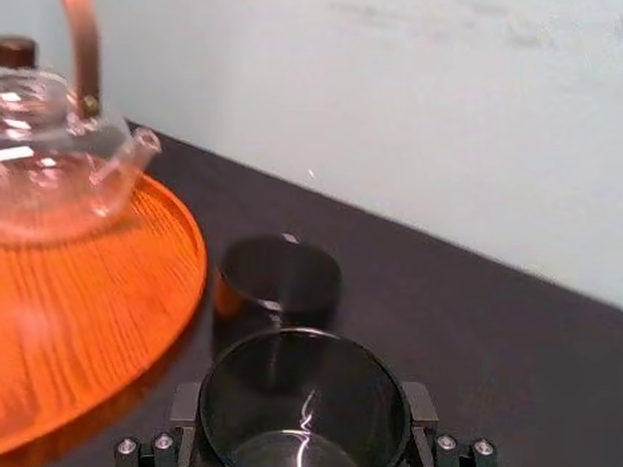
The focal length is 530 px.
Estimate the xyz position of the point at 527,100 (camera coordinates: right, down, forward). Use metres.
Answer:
(0.159, -0.098, 0.397)

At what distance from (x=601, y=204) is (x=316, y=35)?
0.866 ft

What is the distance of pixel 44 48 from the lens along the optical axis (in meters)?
0.620

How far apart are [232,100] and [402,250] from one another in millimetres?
228

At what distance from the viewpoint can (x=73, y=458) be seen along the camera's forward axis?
222 millimetres

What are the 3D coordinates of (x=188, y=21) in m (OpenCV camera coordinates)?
(-0.121, -0.208, 0.510)

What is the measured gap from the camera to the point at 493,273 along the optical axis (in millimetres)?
424

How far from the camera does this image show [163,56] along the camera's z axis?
21.18 inches

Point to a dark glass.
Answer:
(304,442)

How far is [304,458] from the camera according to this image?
0.631 feet

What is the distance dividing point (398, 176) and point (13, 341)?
32.4cm

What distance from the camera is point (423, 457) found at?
155 mm

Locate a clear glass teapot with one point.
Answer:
[20,155]

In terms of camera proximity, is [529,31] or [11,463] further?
[529,31]

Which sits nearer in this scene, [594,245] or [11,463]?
[11,463]

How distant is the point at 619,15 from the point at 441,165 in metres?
0.156

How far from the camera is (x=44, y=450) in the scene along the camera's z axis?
212 millimetres

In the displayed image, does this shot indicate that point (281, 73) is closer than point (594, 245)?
No

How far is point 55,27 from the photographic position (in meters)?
0.598
